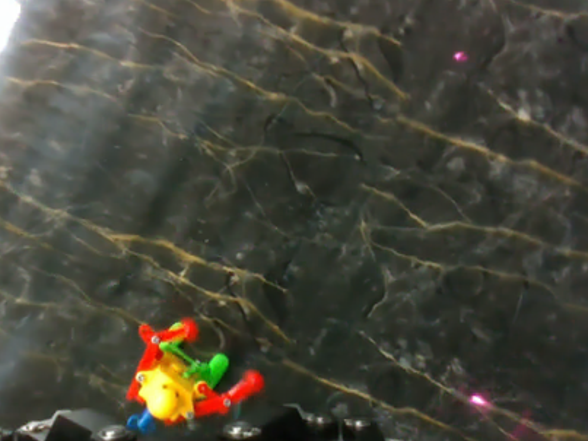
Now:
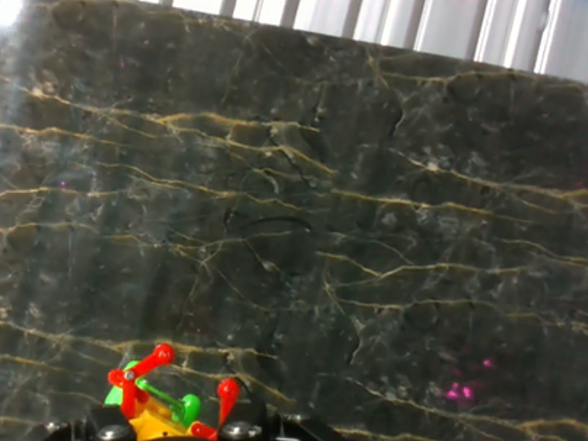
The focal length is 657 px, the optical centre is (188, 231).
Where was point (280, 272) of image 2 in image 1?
[314, 197]
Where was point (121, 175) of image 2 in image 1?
[162, 50]
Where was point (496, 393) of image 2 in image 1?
[528, 389]
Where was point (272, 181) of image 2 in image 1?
[330, 92]
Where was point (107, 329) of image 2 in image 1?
[107, 215]
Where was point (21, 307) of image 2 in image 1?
[22, 171]
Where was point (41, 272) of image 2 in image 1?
[52, 138]
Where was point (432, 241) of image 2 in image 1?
[500, 201]
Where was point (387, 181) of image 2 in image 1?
[465, 121]
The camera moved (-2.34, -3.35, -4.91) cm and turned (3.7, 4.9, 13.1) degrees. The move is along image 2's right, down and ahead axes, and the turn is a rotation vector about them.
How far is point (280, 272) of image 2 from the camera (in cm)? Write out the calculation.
Match in image 1: (314, 197)
Lens distortion: small
Without the rotation = (314, 197) rotated by (-3.7, -4.9, -13.1) degrees = (251, 218)
Disparity in y = 218 − 272 = -54 px
Pixels from centre = 218 − 231 = -13 px
Depth = (focal length × move down − pixels from centre × move ahead) / disparity = (657 × (-3.35) − (-13) × (-4.91)) / (-54) = (-2200.95 − 63.83) / (-54) = -2264.78 / (-54) = 41.9 cm
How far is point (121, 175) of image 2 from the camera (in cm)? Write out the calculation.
Match in image 1: (162, 50)
Lens distortion: small
Without the rotation = (162, 50) rotated by (-3.7, -4.9, -13.1) degrees = (71, 110)
Disparity in y = 110 − 175 = -65 px
Pixels from centre = 110 − 231 = -121 px
Depth = (focal length × move down − pixels from centre × move ahead) / disparity = (657 × (-3.35) − (-121) × (-4.91)) / (-65) = (-2200.95 − 594.11) / (-65) = -2795.06 / (-65) = 43.0 cm
